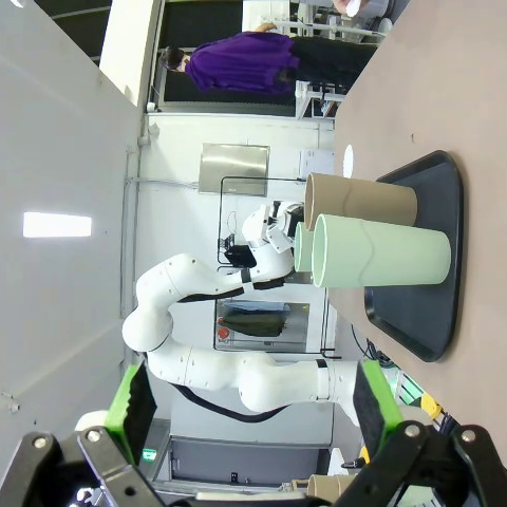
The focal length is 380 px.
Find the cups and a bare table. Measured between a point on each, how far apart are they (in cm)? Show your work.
Cups: at (380, 255), depth ≈ 40.4 cm
Bare table: at (506, 138), depth ≈ 29.5 cm
Difference across the image ≈ 14.9 cm
Depth difference = 40.4 - 29.5 = 10.9 cm
Distance = √(difference across the image² + depth difference²) = √(14.9² + 10.9²) = 18.5 cm
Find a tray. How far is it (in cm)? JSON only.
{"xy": [409, 315], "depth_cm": 52.4}
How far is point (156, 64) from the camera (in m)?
4.519
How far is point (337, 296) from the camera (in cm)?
100.3
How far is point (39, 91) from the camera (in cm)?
227.7
